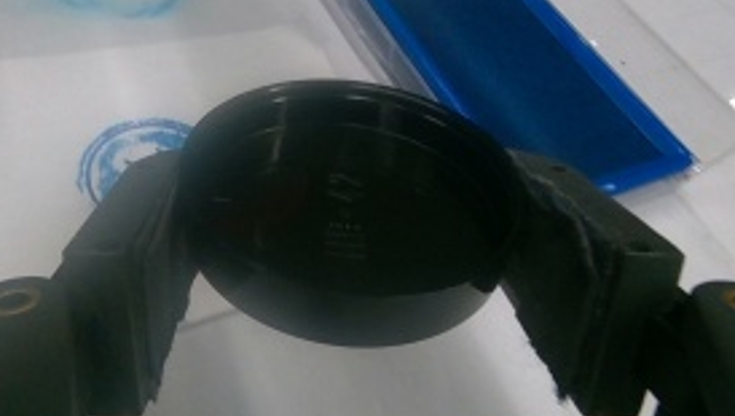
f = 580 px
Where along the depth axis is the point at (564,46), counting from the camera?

~24.5cm.

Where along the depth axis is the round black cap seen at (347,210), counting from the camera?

~9.4cm.

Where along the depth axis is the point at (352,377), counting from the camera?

~15.7cm.

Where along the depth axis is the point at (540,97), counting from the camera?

~22.3cm.

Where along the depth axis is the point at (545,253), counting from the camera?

~8.7cm.

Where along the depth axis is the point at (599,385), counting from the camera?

~7.7cm.

